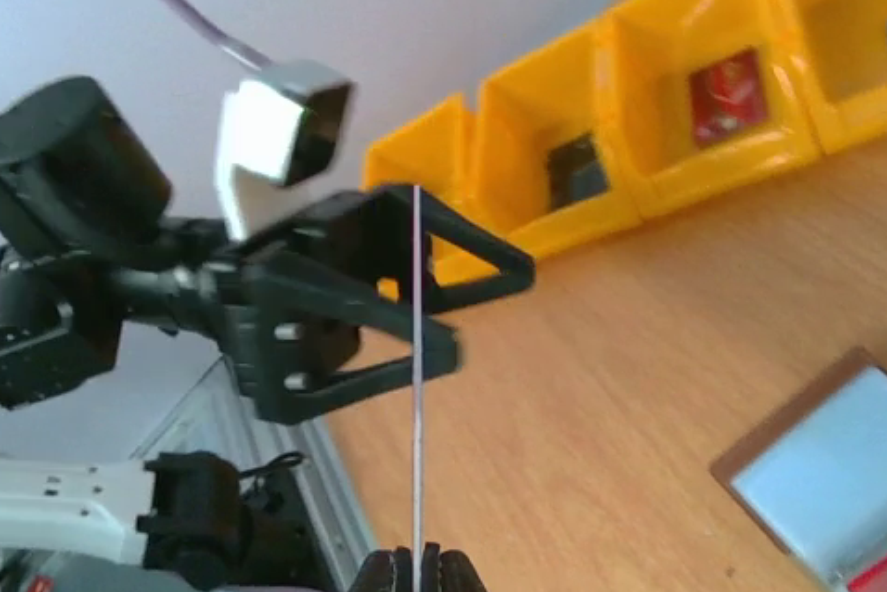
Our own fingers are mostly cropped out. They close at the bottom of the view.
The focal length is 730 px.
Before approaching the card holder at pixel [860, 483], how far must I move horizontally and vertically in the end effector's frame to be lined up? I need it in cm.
22.1 centimeters right, 15.5 centimeters down

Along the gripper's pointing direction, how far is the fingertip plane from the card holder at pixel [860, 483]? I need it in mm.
223 millimeters

